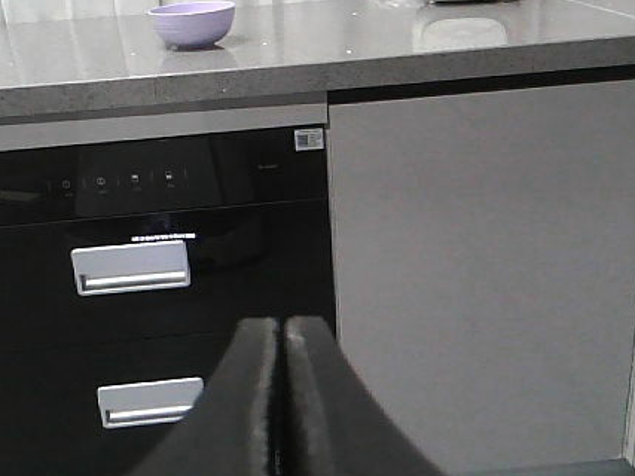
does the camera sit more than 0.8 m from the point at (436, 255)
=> yes
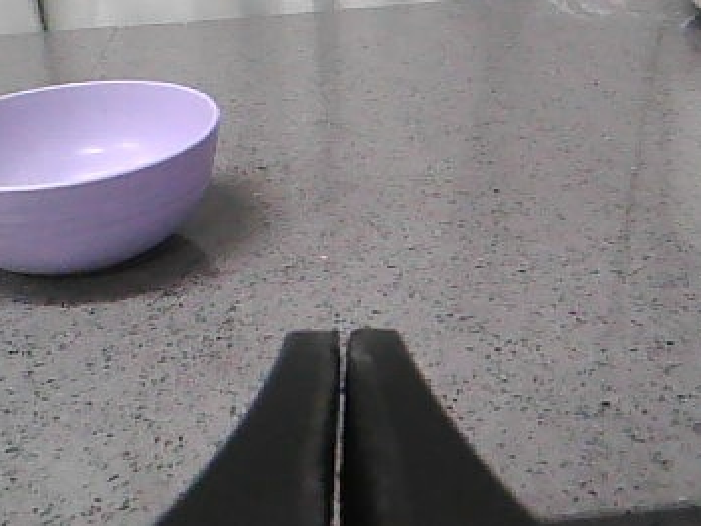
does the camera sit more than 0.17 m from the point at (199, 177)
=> yes
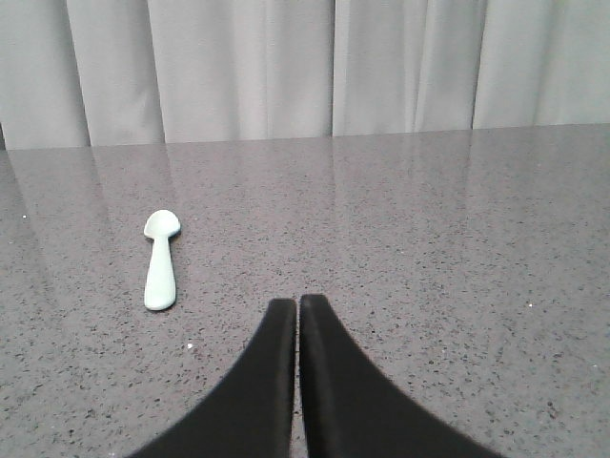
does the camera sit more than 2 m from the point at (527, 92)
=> no
